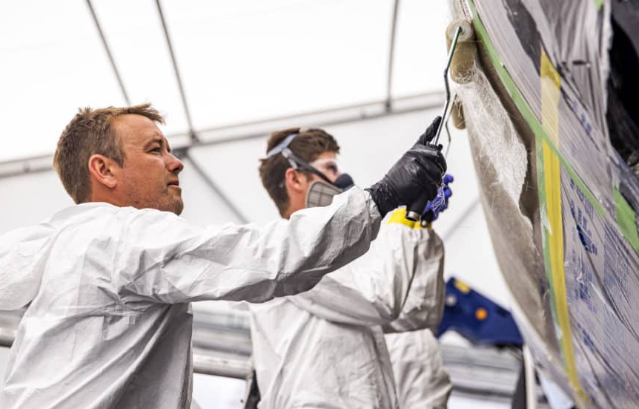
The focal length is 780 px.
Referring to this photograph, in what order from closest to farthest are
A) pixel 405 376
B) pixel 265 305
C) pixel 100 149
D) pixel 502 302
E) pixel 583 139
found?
1. pixel 583 139
2. pixel 100 149
3. pixel 265 305
4. pixel 405 376
5. pixel 502 302

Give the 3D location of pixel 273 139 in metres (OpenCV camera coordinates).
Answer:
(-0.15, -0.22, 2.62)

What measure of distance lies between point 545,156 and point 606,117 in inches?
18.6

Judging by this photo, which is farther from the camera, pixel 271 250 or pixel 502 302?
pixel 502 302

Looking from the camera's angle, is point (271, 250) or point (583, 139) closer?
point (583, 139)

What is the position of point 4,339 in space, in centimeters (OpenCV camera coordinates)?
(-90, 39, 224)

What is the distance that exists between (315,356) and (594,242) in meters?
0.91

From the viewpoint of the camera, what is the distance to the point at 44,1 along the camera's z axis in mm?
5247

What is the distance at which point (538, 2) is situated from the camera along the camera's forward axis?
0.94m

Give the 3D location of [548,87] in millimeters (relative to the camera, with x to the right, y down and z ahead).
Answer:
(308, -157, 1050)

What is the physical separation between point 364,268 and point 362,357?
9.5 inches

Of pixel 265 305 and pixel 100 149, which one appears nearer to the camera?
pixel 100 149

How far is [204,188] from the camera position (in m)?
6.47

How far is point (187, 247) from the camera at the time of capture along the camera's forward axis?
1.31 meters

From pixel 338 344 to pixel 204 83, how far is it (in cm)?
433

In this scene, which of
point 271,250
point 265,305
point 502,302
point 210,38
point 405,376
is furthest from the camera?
point 502,302

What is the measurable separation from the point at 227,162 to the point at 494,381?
288cm

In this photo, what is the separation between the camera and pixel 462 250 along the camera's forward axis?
668 cm

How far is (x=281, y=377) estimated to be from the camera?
2.12 meters

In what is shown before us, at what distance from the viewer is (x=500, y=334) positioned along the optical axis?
4347mm

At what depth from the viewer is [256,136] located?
650cm

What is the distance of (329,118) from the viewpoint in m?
6.55

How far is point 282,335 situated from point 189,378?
64cm
